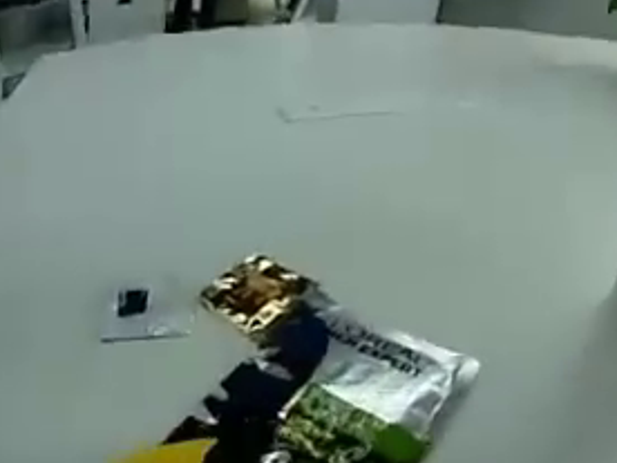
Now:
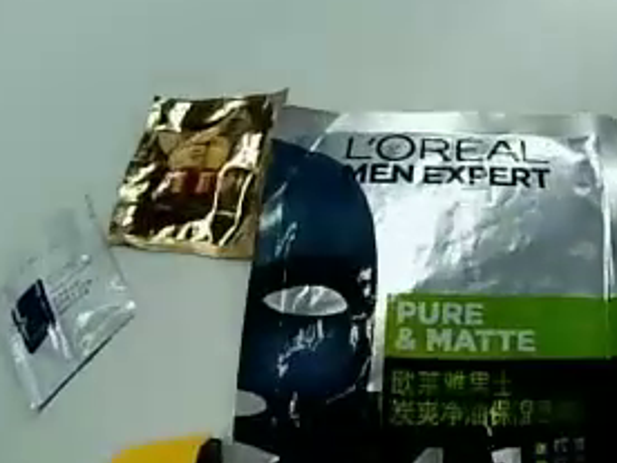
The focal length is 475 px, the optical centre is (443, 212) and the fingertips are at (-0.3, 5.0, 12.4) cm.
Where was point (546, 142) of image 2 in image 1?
[431, 359]
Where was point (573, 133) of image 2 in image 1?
[449, 361]
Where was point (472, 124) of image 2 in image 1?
[403, 338]
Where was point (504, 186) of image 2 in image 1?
[395, 367]
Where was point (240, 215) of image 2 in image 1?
[266, 324]
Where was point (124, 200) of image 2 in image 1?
[214, 286]
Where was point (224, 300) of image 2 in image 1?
[236, 353]
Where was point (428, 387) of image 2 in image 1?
[304, 428]
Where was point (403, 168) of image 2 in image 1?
[353, 340]
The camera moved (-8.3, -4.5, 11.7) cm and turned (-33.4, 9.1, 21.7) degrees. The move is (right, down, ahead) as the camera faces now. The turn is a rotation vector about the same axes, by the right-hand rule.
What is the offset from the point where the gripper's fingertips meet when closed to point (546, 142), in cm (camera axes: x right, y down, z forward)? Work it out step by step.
Match in image 1: (431, 359)
Lens distortion: small
Without the rotation = (431, 359) rotated by (33.4, -9.1, -21.7) degrees = (357, 89)
Shift in x = 357 - 546 = -189 px
Pixels from centre = 357 - 443 = -86 px
Depth = (focal length * move right - pixels from centre * move ahead) / shift = (475 * (-8.3) - (-86) * 11.7) / (-189) = (-3942.5 - (-1006.2)) / (-189) = -2936.3 / (-189) = 15.5 cm
Right of the camera = (x - centre x) * depth / focal length = (546 - 443) * 15.5 / 475 = 3.4 cm
Down from the camera = (y - centre y) * depth / focal length = (142 - 212) * 15.5 / 475 = -2.3 cm
From the fingertips = (right, down, depth) - fingertips = (3.4, -2.3, 15.5) - (-0.3, 5.0, 12.4) = (3.7, -7.3, 3.1) cm
Would closing now pinch that exact spot? no
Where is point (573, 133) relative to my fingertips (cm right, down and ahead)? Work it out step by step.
Match in image 1: (449, 361)
Lens distortion: small
Without the rotation = (449, 361) rotated by (33.4, -9.1, -21.7) degrees = (374, 84)
Shift in x = 374 - 573 = -199 px
Pixels from centre = 374 - 443 = -69 px
Depth = (focal length * move right - pixels from centre * move ahead) / shift = (475 * (-8.3) - (-69) * 11.7) / (-199) = (-3942.5 - (-807.3)) / (-199) = -3135.2 / (-199) = 15.8 cm
Right of the camera: about 4.5 cm
Down from the camera: about -2.7 cm
From the fingertips = (right, down, depth) - fingertips = (4.5, -2.7, 15.8) - (-0.3, 5.0, 12.4) = (4.8, -7.7, 3.4) cm
Would closing now pinch that exact spot? no
